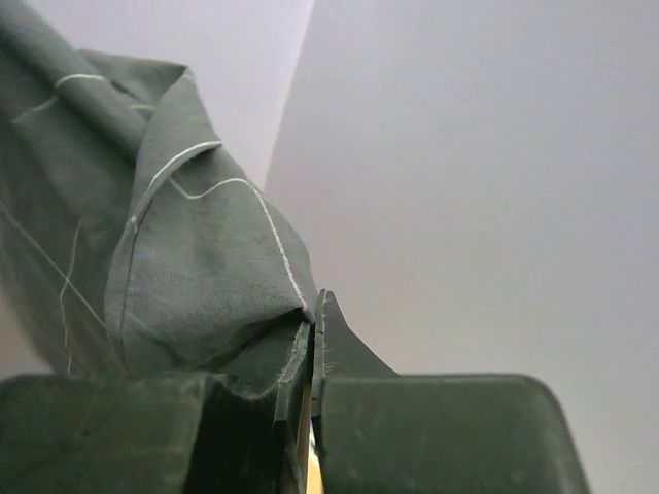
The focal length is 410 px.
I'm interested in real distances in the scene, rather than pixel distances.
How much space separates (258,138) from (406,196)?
33.1cm

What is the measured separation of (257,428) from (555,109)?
0.544 metres

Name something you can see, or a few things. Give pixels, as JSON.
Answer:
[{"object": "pillowcase", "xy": [196, 268]}]

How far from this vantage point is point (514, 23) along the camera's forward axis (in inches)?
19.63

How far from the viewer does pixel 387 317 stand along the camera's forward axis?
25.33 inches

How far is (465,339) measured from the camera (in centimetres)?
55.2

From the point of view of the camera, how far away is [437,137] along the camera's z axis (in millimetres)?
578

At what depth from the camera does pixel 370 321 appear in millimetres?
667

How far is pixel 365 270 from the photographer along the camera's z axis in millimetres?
666

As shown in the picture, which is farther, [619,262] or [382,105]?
[382,105]

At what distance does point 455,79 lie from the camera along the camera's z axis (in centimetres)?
55.4

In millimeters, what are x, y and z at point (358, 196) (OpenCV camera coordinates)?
(45, -89, 671)

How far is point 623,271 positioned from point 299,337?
0.484 metres

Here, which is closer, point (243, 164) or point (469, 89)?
point (469, 89)

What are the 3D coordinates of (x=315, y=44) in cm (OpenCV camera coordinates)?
(-2.8, -36.5, 72.0)

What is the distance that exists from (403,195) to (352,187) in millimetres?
98

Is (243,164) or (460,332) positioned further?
(243,164)

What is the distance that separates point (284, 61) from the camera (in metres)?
0.738
